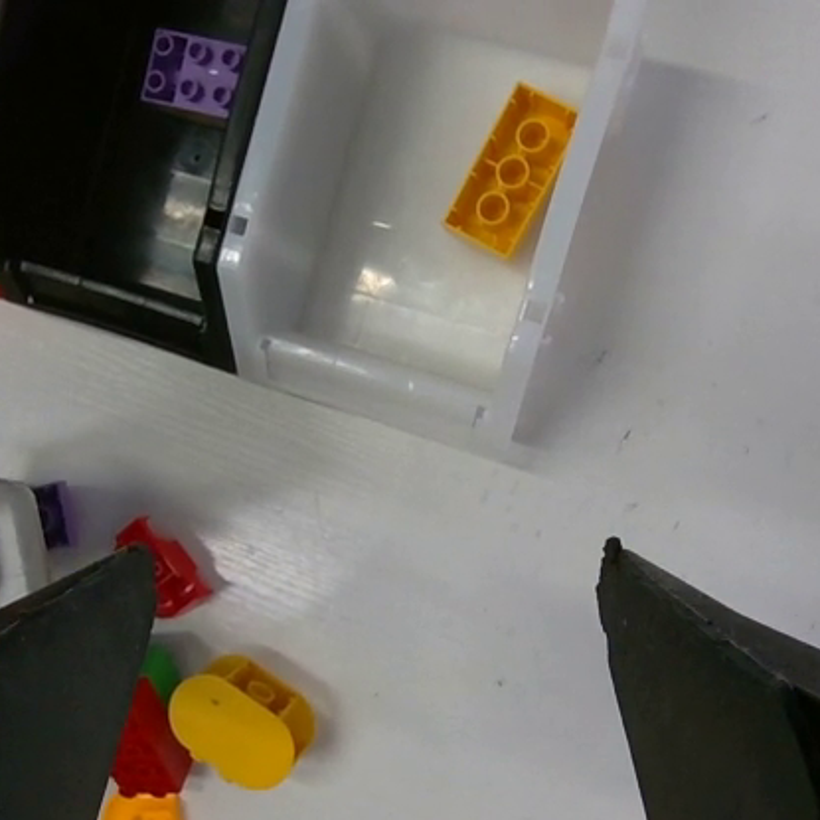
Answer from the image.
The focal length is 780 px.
lateral correction for the rounded yellow lego located at [238, 720]: Left.
lateral correction for the purple brick located at [194, 70]: Left.
forward distance from the jaw tips along the gripper's axis to the purple brick located at [194, 70]: 27 cm.
viewer distance to the rounded yellow lego located at [238, 720]: 35 cm.
